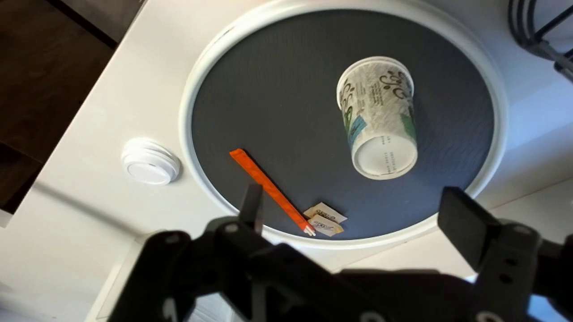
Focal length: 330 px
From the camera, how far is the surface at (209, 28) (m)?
0.389 meters
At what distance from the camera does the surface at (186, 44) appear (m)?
0.406 meters
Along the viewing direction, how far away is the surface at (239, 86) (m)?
0.419 meters
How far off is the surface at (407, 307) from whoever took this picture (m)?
0.083 meters
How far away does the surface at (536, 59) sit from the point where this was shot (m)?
0.380 meters
